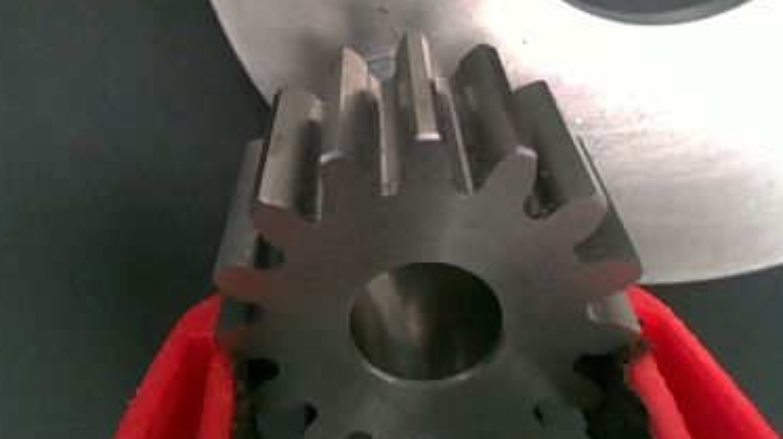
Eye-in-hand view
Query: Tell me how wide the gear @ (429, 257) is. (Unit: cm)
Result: About 3.8 centimeters across.
